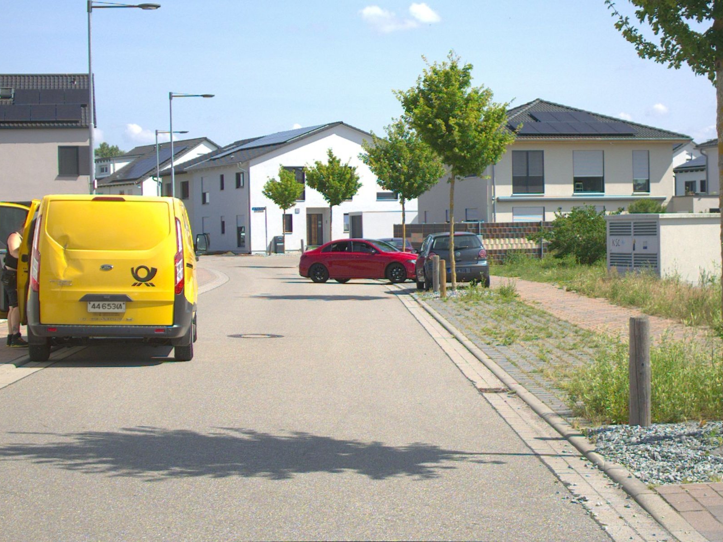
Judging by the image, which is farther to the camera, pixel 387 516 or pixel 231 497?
pixel 231 497

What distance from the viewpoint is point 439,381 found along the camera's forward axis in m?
16.8

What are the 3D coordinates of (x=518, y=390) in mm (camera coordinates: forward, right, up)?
(15841, 1606, -1219)

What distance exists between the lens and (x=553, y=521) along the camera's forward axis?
8586mm

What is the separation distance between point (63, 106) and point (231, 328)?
49771mm

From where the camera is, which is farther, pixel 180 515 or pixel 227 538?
pixel 180 515

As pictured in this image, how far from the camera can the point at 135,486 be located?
31.4 ft

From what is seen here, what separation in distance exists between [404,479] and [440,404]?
178 inches

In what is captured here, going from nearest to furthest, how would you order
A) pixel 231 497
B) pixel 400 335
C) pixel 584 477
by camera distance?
pixel 231 497 < pixel 584 477 < pixel 400 335

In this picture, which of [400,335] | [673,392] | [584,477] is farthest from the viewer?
[400,335]

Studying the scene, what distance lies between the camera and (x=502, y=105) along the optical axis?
35617 mm

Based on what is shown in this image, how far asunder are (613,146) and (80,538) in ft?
231

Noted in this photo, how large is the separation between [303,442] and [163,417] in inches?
78.9

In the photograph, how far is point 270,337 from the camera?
2303cm

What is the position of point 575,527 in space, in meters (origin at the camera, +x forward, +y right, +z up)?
(8.41, 1.16, -1.39)

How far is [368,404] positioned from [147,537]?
22.0ft

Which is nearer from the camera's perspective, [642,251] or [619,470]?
[619,470]

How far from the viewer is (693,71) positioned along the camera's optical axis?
10.5 meters

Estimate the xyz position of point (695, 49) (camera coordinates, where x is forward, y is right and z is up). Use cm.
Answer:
(1030, 222, 147)

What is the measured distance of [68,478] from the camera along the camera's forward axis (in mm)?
9875

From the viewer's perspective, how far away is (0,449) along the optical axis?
11231 millimetres

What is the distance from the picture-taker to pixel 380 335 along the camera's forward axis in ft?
77.7

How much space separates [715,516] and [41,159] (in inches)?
2558
